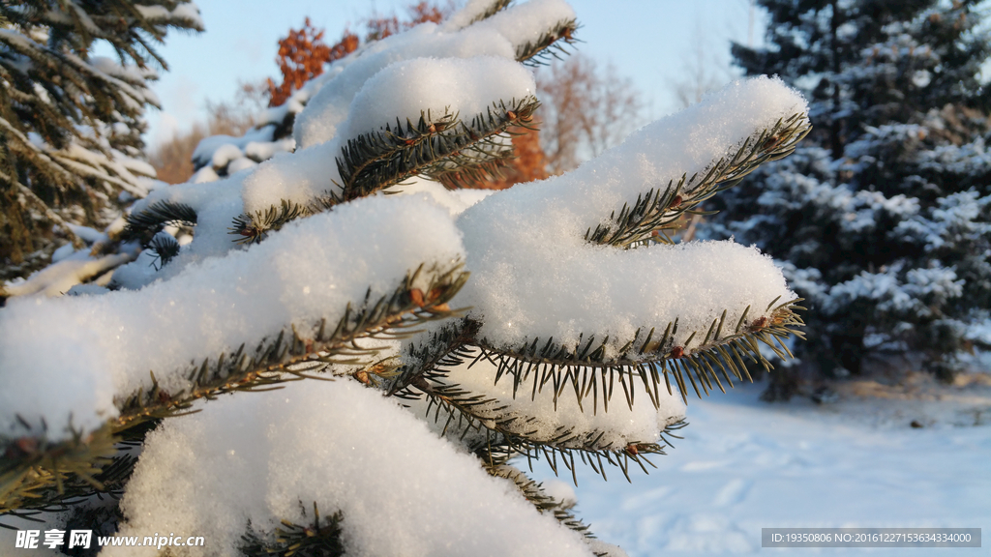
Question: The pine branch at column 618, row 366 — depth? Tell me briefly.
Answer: 24.6 cm, roughly.

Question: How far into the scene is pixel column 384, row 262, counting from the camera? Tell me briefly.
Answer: Estimated at 19.7 cm.

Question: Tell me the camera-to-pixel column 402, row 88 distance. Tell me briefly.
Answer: About 31.4 cm from the camera.

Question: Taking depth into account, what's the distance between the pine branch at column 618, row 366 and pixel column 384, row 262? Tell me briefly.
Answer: Somewhere around 10.5 cm.

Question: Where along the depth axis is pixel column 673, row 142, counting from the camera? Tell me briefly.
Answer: Maybe 26.6 cm.

